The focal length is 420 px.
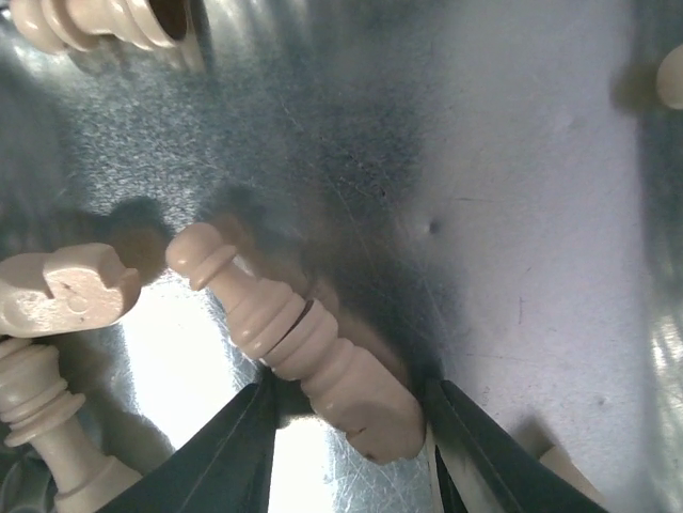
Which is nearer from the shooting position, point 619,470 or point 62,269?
point 62,269

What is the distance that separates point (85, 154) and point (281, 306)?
0.053 m

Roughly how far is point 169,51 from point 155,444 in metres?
0.088

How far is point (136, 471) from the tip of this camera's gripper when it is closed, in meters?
0.052

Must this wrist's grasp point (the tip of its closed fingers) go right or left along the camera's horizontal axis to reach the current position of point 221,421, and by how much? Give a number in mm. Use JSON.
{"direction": "left", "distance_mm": 22}

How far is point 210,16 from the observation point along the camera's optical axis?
0.081 m

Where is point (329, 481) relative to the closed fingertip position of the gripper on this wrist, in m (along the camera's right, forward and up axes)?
(-0.005, 0.007, -0.022)

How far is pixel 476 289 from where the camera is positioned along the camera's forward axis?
0.092m

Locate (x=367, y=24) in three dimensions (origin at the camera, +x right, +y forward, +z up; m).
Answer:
(0.006, 0.081, 0.046)

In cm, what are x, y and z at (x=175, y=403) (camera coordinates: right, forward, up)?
(-3.8, 9.8, -3.4)

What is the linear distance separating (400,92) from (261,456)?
0.078 m

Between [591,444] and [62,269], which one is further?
[591,444]

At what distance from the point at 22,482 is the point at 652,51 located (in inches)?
6.33

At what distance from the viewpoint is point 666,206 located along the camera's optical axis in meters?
0.088

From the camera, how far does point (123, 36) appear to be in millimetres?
73

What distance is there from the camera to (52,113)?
0.086 m

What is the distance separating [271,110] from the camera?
85 millimetres

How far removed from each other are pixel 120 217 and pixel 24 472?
0.201ft

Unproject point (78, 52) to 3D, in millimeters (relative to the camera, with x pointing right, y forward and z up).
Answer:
(-52, 83, 41)

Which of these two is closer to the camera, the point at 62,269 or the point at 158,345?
the point at 62,269

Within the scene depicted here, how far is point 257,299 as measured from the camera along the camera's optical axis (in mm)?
80

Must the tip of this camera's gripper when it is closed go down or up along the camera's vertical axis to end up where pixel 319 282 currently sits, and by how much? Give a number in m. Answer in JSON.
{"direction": "up", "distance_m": 0.028}

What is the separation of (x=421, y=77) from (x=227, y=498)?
8.2 cm

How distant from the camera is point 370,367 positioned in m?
0.086

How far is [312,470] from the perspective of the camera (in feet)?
0.335
